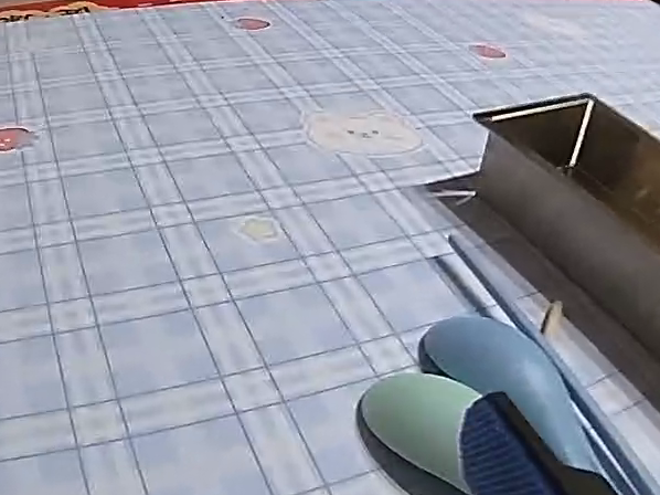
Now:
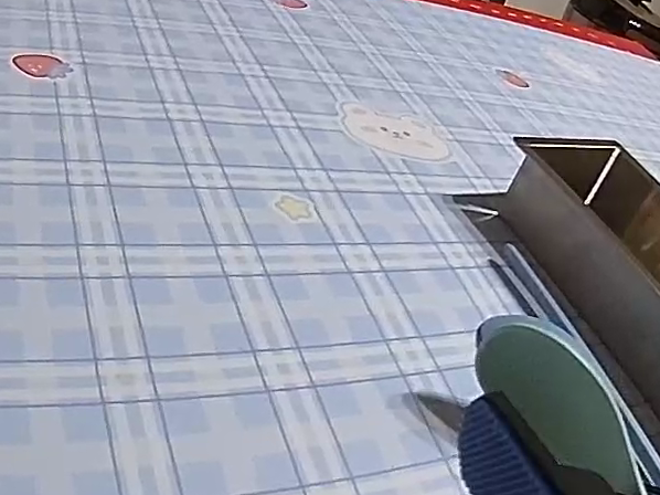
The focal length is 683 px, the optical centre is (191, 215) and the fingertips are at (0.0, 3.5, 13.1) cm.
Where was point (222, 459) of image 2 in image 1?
[193, 484]
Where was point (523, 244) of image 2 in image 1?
[505, 219]
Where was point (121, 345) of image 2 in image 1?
[93, 391]
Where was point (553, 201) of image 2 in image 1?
[524, 172]
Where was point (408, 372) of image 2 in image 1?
[383, 372]
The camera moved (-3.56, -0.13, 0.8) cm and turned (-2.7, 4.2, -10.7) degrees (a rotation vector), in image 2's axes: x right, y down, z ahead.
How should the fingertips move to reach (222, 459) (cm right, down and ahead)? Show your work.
Match in image 1: (193, 484)
Lens distortion: significant, but it mostly cancels in the depth
Without the rotation = (193, 484) rotated by (2.7, -4.2, 10.7) degrees = (97, 440)
Shift in x = 97 - 222 = -125 px
Pixels from centre = 97 - 191 = -94 px
Depth = (focal length * move right - pixels from centre * move ahead) / shift = (683 * (-3.56) - (-94) * 0.8) / (-125) = (-2431.48 - (-75.2)) / (-125) = -2356.28 / (-125) = 18.9 cm
Right of the camera ≈ 0.9 cm
Down from the camera ≈ 7.0 cm
Offset = (right, down, depth) - fingertips = (0.9, 7.0, 18.9) - (0.0, 3.5, 13.1) = (0.9, 3.5, 5.8) cm
If I closed now, would that point be between the fingertips? no
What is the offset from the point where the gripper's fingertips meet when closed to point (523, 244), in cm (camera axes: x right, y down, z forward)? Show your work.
Match in image 1: (505, 219)
Lens distortion: too large to triangulate
Estimated depth ≈ 30.0 cm
Right of the camera ≈ 15.9 cm
Down from the camera ≈ 1.4 cm
Offset = (right, down, depth) - fingertips = (15.9, 1.4, 30.0) - (0.0, 3.5, 13.1) = (15.9, -2.1, 16.9) cm
If I closed now, would that point be between the fingertips? no
